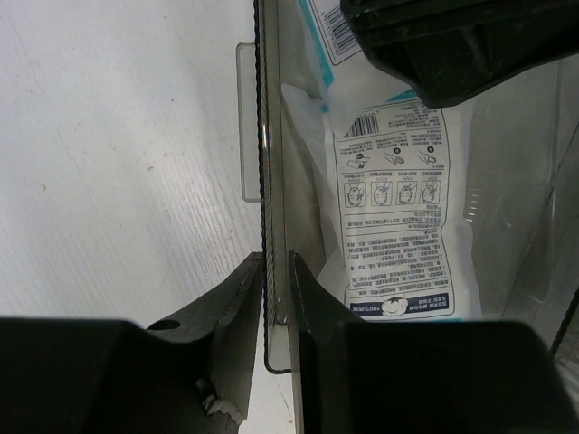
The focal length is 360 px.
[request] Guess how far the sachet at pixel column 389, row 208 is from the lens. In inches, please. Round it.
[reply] about 6 in
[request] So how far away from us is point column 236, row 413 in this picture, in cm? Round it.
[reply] about 8 cm
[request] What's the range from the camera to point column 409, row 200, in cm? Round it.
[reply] about 17 cm
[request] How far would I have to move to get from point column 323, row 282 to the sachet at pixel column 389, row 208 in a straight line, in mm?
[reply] about 47 mm
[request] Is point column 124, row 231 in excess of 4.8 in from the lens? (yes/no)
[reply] yes
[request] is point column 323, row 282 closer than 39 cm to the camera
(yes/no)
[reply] yes
